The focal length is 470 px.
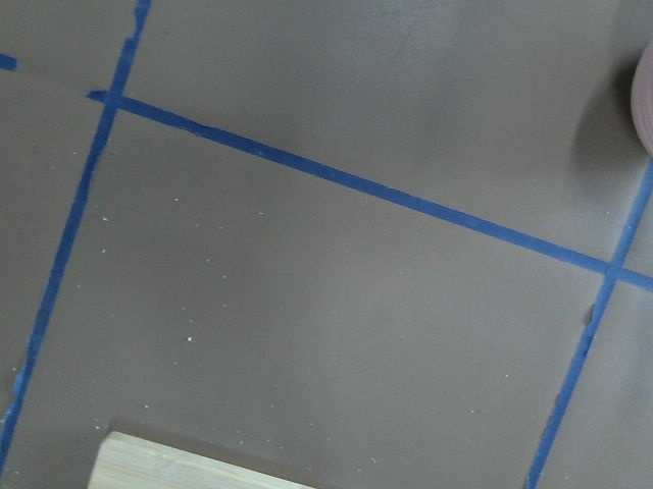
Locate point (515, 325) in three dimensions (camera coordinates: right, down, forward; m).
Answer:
(0.148, 0.065, 0.371)

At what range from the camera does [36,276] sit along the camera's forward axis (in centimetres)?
35.2

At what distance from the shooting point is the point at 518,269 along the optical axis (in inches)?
14.46

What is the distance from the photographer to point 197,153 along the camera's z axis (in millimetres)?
350

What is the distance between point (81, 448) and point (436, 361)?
0.284 m

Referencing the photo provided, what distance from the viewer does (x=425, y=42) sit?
35.0 cm

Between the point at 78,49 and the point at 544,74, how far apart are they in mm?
345

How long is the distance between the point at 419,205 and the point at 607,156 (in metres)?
0.150

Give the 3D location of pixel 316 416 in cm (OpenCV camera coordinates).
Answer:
(-0.9, 13.6, 37.1)

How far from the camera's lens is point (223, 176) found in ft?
1.154

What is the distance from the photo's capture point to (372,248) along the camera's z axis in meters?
0.361

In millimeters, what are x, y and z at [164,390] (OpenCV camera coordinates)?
(-126, 114, 364)

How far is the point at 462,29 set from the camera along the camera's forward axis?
35.1cm

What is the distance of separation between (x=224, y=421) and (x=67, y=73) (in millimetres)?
285

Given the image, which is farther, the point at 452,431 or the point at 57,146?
the point at 452,431

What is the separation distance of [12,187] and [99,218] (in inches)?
2.60

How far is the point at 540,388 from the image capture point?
14.81 inches

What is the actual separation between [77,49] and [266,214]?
180 millimetres

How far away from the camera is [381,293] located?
36.5 centimetres

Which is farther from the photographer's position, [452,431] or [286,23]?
[452,431]
